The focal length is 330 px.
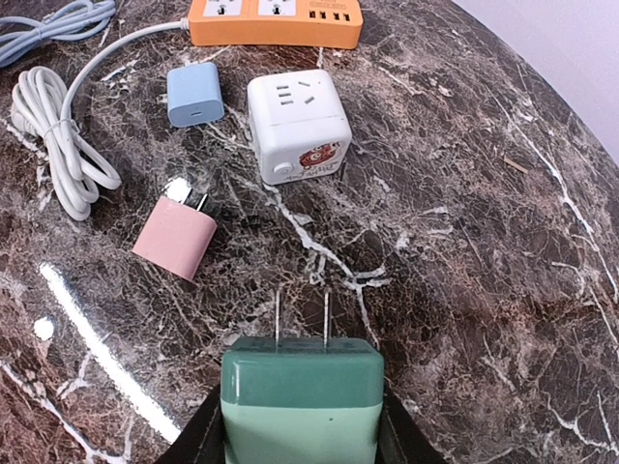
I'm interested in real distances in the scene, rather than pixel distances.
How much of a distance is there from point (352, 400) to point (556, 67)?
0.476m

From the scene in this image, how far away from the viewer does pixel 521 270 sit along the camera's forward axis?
241mm

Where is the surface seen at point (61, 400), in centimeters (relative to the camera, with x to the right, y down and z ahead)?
(-17.7, 12.4, 18.0)

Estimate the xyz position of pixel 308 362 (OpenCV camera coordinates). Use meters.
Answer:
(0.002, 0.031, 0.074)

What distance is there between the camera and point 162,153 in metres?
0.238

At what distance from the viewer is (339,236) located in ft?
0.765

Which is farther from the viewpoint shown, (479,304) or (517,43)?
(517,43)

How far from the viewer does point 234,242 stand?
0.225 metres

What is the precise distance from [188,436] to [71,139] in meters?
0.218

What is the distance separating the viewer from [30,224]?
8.32 inches

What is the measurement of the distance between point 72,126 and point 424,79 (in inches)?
12.52

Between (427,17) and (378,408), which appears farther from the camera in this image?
(427,17)

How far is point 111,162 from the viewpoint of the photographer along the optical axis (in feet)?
0.761

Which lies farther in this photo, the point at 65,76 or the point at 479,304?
the point at 65,76

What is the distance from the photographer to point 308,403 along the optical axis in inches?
2.83

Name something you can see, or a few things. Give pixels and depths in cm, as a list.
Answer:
- pink charger [176, 239]: 19.5 cm
- white cube socket [296, 126]: 18.9 cm
- green plug [302, 396]: 7.2 cm
- desk [484, 251]: 24.2 cm
- small blue charger [193, 95]: 22.3 cm
- orange power strip [276, 21]: 24.9 cm

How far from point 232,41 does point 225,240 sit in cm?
18.8

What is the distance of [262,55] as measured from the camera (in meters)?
0.272
